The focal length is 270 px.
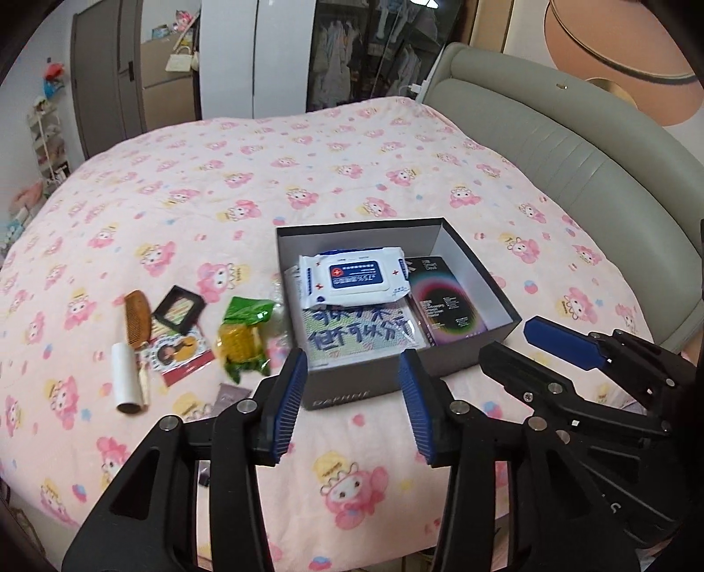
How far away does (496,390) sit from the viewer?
33.9 centimetres

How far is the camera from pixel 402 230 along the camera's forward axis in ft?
1.485

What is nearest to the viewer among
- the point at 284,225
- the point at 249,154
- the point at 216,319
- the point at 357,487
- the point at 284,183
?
the point at 357,487

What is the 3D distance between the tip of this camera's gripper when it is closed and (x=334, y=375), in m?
0.136

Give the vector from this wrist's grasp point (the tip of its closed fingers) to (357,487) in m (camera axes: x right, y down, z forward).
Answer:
(0.008, 0.198, 0.121)

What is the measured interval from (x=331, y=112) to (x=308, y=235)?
101.0 centimetres

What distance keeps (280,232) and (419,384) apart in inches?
13.84

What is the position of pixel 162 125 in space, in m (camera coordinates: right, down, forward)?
(-1.437, -1.237, 1.420)

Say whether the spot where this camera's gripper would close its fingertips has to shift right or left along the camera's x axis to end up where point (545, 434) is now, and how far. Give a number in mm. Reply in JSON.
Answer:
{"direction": "right", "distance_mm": 58}

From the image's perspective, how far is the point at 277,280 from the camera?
0.446 meters

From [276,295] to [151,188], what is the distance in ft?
1.822

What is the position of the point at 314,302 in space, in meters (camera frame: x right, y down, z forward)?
(-0.048, 0.021, 0.370)

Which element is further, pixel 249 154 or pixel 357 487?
pixel 249 154

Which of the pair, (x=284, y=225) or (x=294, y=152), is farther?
(x=294, y=152)

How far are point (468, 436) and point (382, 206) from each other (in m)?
0.616

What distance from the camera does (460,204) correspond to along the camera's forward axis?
0.610 metres

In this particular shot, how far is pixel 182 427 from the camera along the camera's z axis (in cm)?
6.1

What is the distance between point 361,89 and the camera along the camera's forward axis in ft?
5.401

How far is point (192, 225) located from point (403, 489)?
0.597m

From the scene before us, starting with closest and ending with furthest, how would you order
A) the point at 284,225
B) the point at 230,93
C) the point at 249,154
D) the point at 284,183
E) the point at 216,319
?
the point at 216,319, the point at 284,225, the point at 284,183, the point at 249,154, the point at 230,93

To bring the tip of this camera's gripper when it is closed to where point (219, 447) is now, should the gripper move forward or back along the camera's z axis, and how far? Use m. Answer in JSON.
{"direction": "back", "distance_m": 0.075}

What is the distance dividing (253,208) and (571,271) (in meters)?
0.710

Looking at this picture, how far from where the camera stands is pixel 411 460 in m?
0.276

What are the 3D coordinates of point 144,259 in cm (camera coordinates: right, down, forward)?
(-40.7, -5.4, 42.2)

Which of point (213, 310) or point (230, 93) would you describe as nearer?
point (213, 310)

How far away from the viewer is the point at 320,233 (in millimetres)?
413

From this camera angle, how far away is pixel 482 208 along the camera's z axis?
23.13 inches
